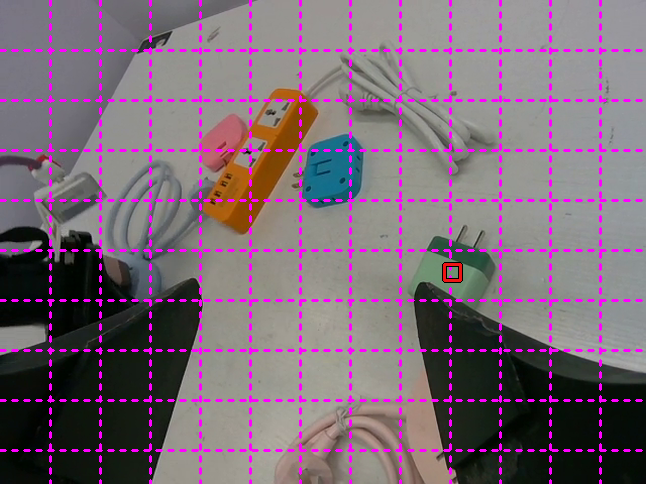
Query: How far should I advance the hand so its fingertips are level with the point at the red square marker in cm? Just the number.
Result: 6.7
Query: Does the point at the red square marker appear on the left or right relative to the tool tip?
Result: right
